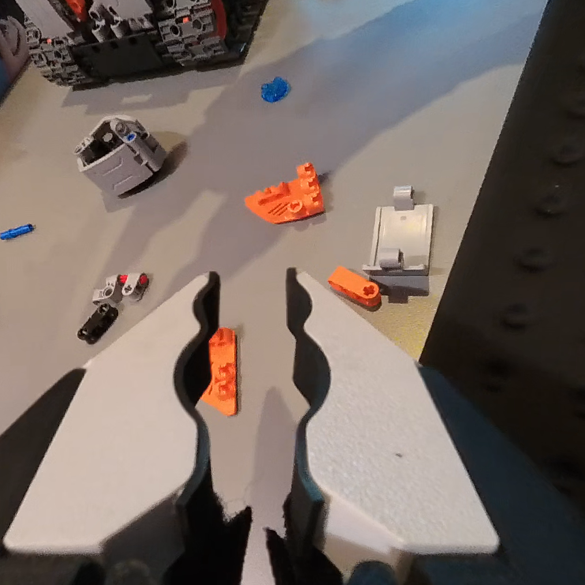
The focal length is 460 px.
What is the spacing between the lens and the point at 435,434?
0.080 metres

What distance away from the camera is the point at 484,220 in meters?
0.180

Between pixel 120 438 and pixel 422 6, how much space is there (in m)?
0.285

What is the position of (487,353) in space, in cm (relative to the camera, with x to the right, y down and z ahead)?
(6.1, 2.1, 15.5)

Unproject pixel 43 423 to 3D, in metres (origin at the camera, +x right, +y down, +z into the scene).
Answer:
(-0.044, 0.023, 0.076)

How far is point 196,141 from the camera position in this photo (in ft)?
0.930

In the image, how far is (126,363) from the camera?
0.092m

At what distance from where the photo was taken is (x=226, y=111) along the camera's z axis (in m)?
0.287

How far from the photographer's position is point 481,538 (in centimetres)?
6.4

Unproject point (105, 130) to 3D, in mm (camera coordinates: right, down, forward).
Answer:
(-115, -96, 278)

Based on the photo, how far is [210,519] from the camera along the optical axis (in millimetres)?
173

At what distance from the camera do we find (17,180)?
32.9 cm

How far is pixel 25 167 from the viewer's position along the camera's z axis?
1.090 ft

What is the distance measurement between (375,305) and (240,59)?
0.201 metres
